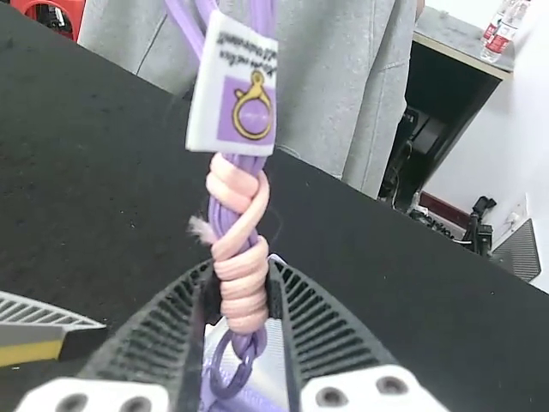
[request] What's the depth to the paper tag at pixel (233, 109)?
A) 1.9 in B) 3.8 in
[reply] B
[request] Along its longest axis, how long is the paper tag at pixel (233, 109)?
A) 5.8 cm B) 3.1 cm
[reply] B
